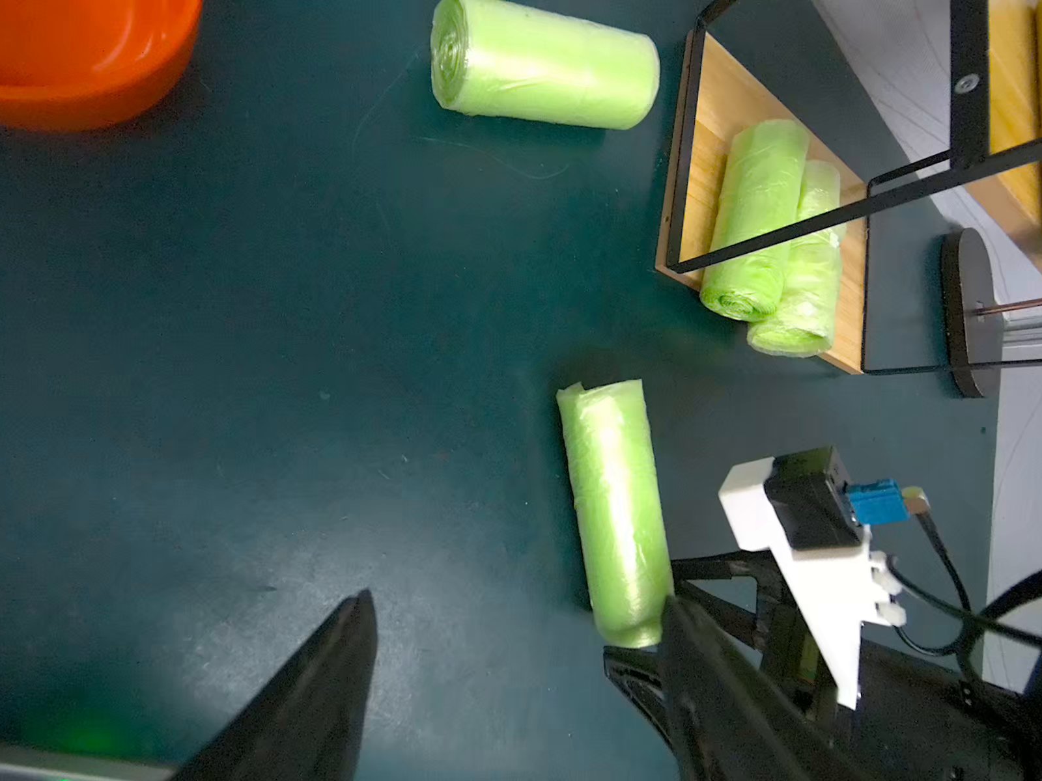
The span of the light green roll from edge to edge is 0.047 meters.
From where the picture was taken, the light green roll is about 0.235 meters away.
